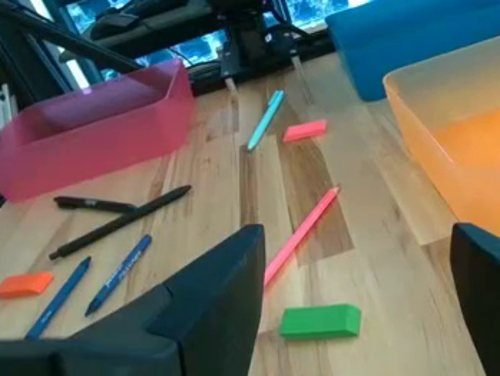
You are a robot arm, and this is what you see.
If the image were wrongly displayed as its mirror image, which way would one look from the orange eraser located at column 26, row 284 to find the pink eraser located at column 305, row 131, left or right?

Left.

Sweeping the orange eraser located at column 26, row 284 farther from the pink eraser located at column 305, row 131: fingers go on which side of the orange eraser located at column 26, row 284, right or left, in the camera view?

Right.

